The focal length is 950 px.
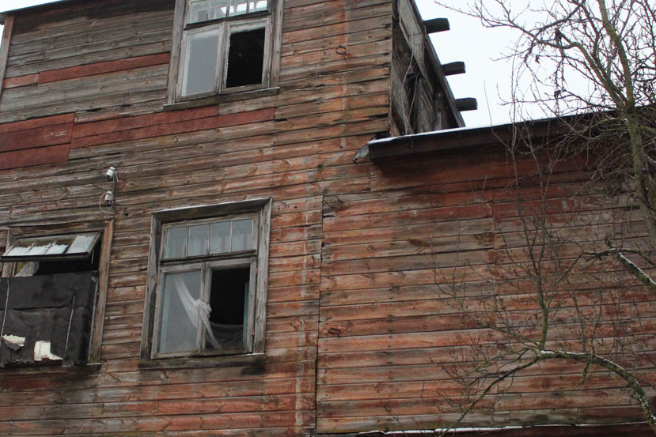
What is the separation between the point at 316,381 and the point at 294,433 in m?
0.56

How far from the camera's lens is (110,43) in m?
12.3

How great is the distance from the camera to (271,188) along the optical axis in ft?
34.8

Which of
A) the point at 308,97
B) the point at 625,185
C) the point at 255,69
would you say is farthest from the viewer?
the point at 255,69

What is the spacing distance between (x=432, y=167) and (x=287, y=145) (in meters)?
1.75

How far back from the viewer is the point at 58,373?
1062 centimetres

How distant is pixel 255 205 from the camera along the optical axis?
1057 centimetres

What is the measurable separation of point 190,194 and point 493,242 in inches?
141

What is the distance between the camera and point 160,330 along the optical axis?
10.5 m

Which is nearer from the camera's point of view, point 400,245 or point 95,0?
point 400,245

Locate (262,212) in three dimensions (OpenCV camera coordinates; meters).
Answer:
(-0.73, -0.07, 10.53)

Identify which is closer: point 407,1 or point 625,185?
point 625,185

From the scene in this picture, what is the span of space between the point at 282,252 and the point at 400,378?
195 cm

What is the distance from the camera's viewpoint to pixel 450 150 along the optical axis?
9925 millimetres

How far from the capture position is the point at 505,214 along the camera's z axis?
9644 millimetres

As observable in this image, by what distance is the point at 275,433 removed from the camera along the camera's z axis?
9.55 m

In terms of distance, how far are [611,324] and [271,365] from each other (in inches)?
134

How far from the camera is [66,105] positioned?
39.7 ft

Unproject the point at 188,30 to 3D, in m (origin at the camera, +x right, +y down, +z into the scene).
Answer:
(-1.78, -2.41, 12.03)

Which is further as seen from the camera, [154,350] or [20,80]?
[20,80]

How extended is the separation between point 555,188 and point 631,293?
1.32 metres

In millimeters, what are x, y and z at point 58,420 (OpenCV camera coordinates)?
(-2985, 2247, 10410)

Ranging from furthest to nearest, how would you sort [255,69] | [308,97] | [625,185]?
[255,69] → [308,97] → [625,185]
